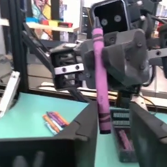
### Relative to the TCP, is the purple crayon @ <100, 74> off to the right? Reply YES or NO.
NO

### Relative to the TCP, is the small black tray @ <123, 139> off to the right? Reply YES or NO.
YES

### Along the tool's pointing axis, how far past the tip is the small black tray @ <123, 139>? Tell me briefly.
That'd be 21.9 cm.

### How far away along the pointing direction is the purple crayon @ <100, 74> from the gripper fingertips? Tell me briefly.
Around 1.7 cm to go.

